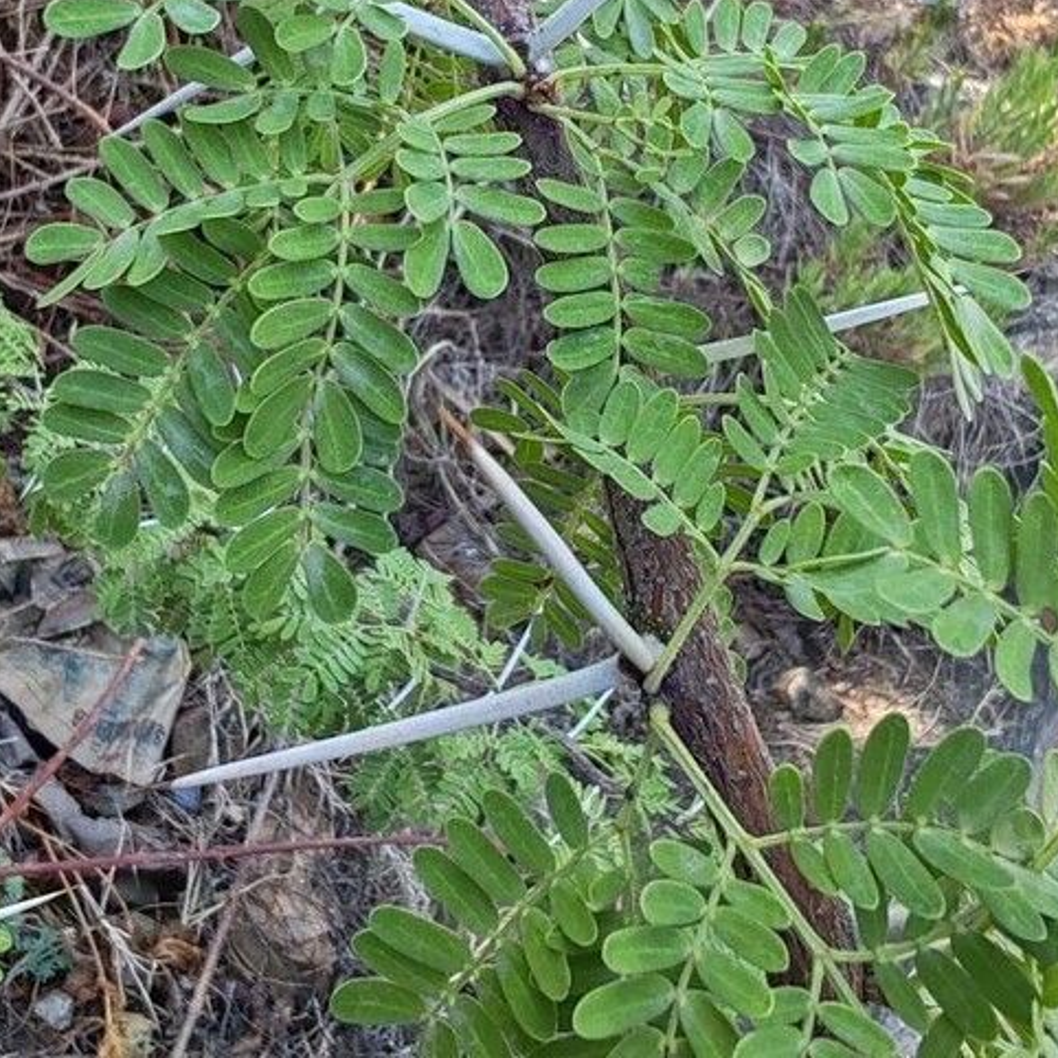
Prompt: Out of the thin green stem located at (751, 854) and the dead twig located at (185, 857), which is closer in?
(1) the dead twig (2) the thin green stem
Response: (2) the thin green stem

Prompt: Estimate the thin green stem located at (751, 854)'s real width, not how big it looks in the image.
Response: 2 mm.

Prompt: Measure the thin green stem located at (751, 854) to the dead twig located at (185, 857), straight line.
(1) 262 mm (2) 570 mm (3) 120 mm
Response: (1) 262 mm

